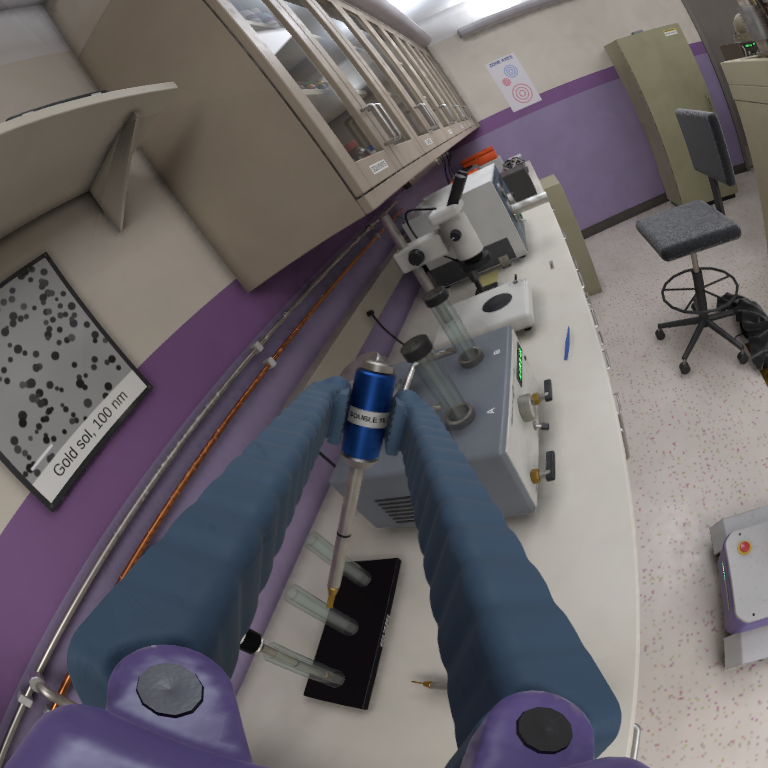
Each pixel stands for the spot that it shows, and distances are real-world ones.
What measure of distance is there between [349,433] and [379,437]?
0.076ft

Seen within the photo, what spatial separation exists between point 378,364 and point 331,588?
21.2cm

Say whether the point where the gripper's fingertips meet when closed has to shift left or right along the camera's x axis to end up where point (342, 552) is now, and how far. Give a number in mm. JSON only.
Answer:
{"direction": "left", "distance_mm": 24}

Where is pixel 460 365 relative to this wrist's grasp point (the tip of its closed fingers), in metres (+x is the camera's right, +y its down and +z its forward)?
(0.143, -0.056, 0.348)

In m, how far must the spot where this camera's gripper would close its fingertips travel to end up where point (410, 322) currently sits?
1.100

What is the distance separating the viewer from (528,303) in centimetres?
89.8

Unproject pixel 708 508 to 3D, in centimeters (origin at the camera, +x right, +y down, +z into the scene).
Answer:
(120.9, 46.4, 102.4)

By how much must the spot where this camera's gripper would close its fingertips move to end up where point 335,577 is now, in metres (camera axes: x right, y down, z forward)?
(-0.031, 0.151, 0.016)

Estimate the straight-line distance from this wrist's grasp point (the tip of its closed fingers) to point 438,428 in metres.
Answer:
0.081

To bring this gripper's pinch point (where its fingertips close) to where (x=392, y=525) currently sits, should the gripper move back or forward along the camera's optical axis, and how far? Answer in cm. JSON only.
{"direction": "forward", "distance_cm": 34.2}

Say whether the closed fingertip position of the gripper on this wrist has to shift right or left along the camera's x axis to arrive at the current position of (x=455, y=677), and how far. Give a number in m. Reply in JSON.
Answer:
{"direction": "right", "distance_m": 0.030}

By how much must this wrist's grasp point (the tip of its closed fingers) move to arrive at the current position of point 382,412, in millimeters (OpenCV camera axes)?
(11, -3, -14)

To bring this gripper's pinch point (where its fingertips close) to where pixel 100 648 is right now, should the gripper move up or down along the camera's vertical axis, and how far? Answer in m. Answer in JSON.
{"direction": "down", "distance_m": 0.017}

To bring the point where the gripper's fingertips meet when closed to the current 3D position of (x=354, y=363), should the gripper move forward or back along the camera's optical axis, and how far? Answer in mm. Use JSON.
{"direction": "forward", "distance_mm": 346}

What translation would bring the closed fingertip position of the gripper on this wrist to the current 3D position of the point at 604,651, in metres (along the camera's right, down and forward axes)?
(0.264, 0.281, 0.012)

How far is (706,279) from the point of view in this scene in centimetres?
182.0

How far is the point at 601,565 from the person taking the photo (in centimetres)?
40.1

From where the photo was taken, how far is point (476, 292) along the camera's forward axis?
1217 mm

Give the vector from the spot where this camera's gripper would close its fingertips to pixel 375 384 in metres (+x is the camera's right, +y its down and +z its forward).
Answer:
(0.006, -0.024, -0.021)
